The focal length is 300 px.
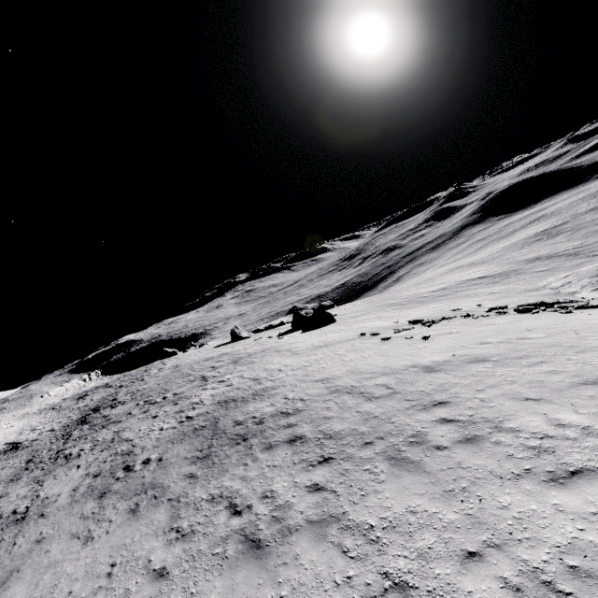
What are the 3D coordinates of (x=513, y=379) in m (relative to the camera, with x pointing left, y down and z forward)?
(-7.02, 2.65, 9.79)

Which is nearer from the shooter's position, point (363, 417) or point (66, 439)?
point (363, 417)

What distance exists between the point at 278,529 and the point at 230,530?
4.89 ft

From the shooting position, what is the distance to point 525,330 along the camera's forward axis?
1530cm

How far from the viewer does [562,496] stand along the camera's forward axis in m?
5.30

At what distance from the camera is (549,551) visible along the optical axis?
454 centimetres

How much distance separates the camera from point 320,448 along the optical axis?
9.64 metres

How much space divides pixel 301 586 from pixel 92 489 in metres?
12.9

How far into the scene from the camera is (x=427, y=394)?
1055cm

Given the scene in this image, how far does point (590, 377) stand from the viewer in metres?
8.63

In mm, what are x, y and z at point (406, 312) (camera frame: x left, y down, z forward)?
(-12091, 1518, 33500)

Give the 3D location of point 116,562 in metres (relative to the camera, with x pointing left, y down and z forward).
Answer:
(4.98, 7.19, 8.15)

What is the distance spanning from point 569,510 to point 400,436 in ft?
13.2

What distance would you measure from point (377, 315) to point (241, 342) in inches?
754

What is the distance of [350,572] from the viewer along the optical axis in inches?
213

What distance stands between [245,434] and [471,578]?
970 cm

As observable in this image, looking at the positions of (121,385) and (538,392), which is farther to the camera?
(121,385)

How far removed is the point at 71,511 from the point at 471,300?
115 feet

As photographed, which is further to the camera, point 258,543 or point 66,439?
point 66,439

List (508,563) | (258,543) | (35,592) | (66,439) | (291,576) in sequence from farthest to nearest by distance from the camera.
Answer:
(66,439) → (35,592) → (258,543) → (291,576) → (508,563)

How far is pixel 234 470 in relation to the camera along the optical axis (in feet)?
33.9

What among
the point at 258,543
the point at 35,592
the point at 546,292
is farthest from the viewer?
the point at 546,292

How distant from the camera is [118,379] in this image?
160 ft
